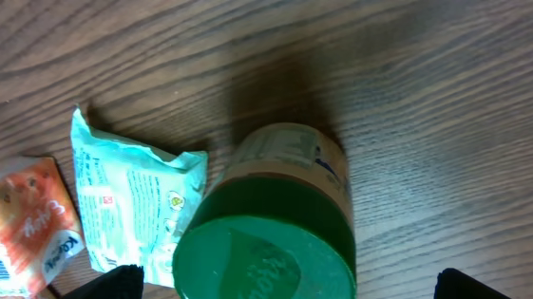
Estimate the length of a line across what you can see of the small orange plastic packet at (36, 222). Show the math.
Real size ≈ 8.3 cm
Opposite edges: (36, 158), (36, 292)
Size in the image = 292 - 158 = 134 px
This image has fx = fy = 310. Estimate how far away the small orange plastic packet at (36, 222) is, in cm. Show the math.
Distance from the camera = focal length * real size / size in the image = 310 * 8.3 / 134 = 19.2 cm
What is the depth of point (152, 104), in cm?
17.0
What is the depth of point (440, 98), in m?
0.148
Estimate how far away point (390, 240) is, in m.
0.193
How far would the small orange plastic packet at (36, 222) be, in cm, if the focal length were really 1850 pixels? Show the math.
Distance from the camera = focal length * real size / size in the image = 1850 * 8.3 / 134 = 114.6 cm
